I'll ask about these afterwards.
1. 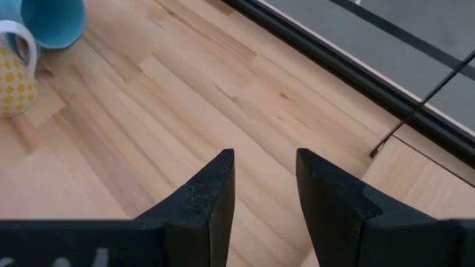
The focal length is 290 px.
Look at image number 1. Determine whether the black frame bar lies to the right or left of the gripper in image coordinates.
right

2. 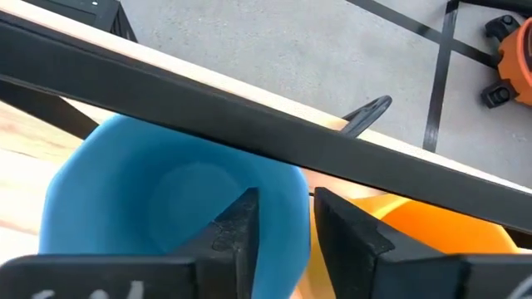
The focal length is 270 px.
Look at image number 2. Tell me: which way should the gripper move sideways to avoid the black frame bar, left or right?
right

